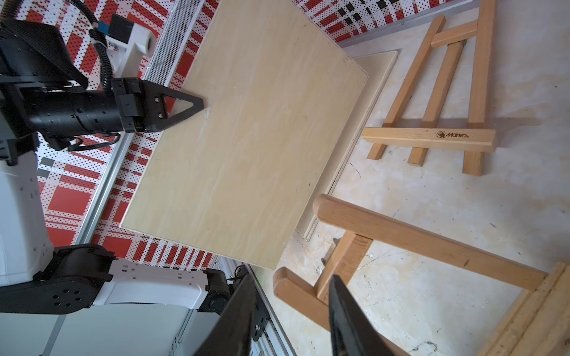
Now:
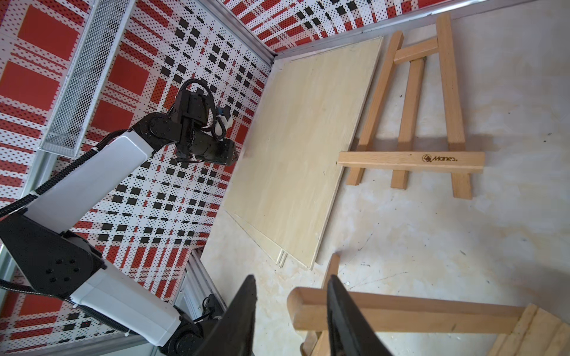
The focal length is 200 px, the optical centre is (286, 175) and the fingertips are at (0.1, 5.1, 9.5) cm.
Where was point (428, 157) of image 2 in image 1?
[442, 133]
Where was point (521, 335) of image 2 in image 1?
[546, 292]
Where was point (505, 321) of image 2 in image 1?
[528, 274]
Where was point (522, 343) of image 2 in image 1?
[546, 299]
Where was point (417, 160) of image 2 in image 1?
[432, 135]
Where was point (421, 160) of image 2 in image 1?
[435, 136]
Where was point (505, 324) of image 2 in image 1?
[527, 277]
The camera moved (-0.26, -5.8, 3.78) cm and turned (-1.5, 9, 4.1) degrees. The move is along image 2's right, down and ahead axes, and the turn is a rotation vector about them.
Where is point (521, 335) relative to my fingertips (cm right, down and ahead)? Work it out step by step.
In image 1: (546, 292)
Lens distortion: small
With the camera's turn undone = (546, 292) rotated by (1.5, -9, -4.1) degrees = (479, 252)
Disparity in y = 252 − 335 = -83 px
Pixels from centre = 252 − 175 = 77 px
Depth = (focal length × move down − pixels from centre × move ahead) / disparity = (200 × (-5.8) − 77 × 3.78) / (-83) = (-1160 − 291.06) / (-83) = -1451.06 / (-83) = 17.5 cm
Right of the camera ≈ 20.6 cm
Down from the camera ≈ 13.2 cm
From the fingertips = (right, down, depth) − fingertips = (20.6, 13.2, 17.5) − (0.1, 5.1, 9.5) = (20.5, 8.1, 8.0) cm
Would closing now pinch that exact spot? no
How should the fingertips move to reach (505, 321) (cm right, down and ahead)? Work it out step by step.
In image 1: (528, 274)
Lens distortion: small
With the camera's turn undone = (528, 274) rotated by (1.5, -9, -4.1) degrees = (466, 240)
Disparity in y = 240 − 321 = -81 px
Pixels from centre = 240 − 175 = 65 px
Depth = (focal length × move down − pixels from centre × move ahead) / disparity = (200 × (-5.8) − 65 × 3.78) / (-81) = (-1160 − 245.7) / (-81) = -1405.7 / (-81) = 17.4 cm
Right of the camera ≈ 19.1 cm
Down from the camera ≈ 12.0 cm
From the fingertips = (right, down, depth) − fingertips = (19.1, 12.0, 17.4) − (0.1, 5.1, 9.5) = (19.0, 6.9, 7.9) cm
Would closing now pinch that exact spot? no
